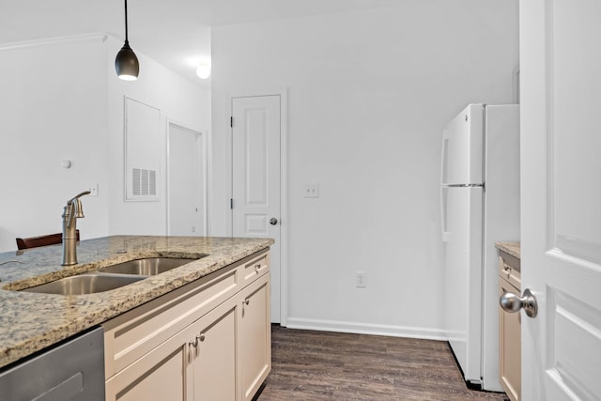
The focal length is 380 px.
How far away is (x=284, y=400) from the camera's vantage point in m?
2.14

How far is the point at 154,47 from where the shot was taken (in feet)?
13.6

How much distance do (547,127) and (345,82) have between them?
2.58 meters

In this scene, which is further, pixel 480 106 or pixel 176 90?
pixel 176 90

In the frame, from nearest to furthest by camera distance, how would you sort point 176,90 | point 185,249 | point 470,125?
point 185,249 → point 470,125 → point 176,90

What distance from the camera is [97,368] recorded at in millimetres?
884

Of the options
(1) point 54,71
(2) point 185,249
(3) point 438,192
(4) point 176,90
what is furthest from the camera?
(4) point 176,90

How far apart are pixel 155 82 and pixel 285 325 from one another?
3186 millimetres

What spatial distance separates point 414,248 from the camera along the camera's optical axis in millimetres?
3117

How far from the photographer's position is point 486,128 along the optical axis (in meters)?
2.21

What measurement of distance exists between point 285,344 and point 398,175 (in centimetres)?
162

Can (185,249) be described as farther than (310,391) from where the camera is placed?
No

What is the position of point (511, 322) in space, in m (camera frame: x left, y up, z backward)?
(-1.08, -0.62, -1.96)

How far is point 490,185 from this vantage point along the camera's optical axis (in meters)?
2.23

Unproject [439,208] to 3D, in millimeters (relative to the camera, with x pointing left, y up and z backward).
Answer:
(-1114, -60, -3074)

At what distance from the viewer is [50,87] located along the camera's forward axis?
12.9ft

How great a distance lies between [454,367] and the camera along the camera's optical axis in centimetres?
255

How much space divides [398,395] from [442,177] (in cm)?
148

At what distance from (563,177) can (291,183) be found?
2678 mm

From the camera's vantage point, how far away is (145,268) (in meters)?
1.83

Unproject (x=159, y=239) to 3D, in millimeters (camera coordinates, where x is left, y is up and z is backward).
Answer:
(867, -236, -2346)

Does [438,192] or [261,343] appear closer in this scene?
[261,343]

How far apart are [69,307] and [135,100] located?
3.71m
